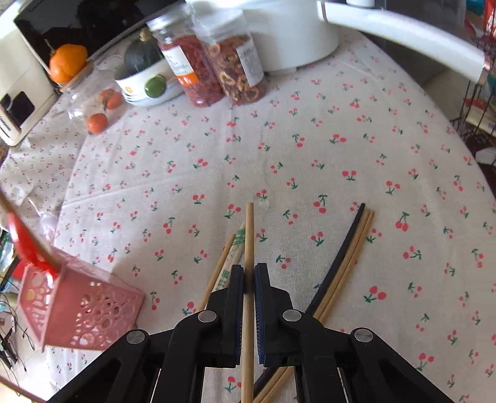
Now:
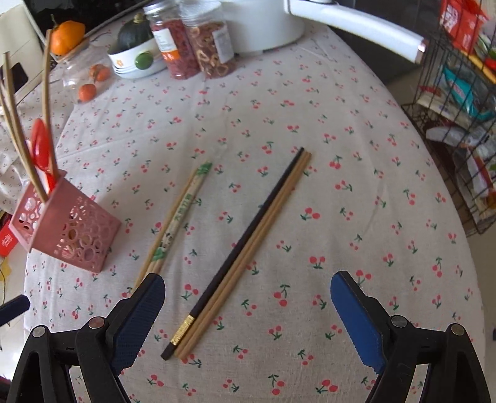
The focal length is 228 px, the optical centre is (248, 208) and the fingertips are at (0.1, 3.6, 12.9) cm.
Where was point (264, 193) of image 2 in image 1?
[322, 270]
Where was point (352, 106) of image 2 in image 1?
[411, 139]
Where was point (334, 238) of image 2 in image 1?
[401, 321]
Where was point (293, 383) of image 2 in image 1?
out of view
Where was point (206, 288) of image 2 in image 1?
[252, 383]
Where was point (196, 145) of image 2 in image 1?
[229, 199]
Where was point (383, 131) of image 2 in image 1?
[448, 172]
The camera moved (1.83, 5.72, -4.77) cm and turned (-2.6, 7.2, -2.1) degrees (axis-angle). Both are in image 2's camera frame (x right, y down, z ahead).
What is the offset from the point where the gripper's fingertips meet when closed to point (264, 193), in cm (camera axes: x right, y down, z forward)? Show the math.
In image 1: (322, 270)
Lens distortion: small
Corrected for the turn = (322, 270) rotated by (2.6, -7.2, 2.1) degrees = (289, 259)
Shift in y = 259 - 193 = 66 px
Pixels from centre = 259 - 208 = 51 px
Depth = (focal length * move down - pixels from centre * move ahead) / shift = (228 * 5.72 - 51 * (-4.77)) / 66 = (1304.16 - (-243.27)) / 66 = 1547.43 / 66 = 23.4 cm
Right of the camera = (x - centre x) * depth / focal length = (264 - 248) * 23.4 / 228 = 1.6 cm
Down from the camera = (y - centre y) * depth / focal length = (193 - 208) * 23.4 / 228 = -1.5 cm
From the fingertips = (right, down, depth) - fingertips = (1.6, -1.5, 23.4) - (0.1, 3.6, 12.9) = (1.5, -5.1, 10.5) cm
Between the fingers? no
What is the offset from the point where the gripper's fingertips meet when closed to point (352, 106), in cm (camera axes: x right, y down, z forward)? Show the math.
In image 1: (411, 139)
Lens distortion: too large to triangulate
Depth: about 25.9 cm
Right of the camera: about 13.7 cm
Down from the camera: about -13.6 cm
From the fingertips = (right, down, depth) - fingertips = (13.7, -13.6, 25.9) - (0.1, 3.6, 12.9) = (13.6, -17.2, 13.0) cm
Between the fingers? no
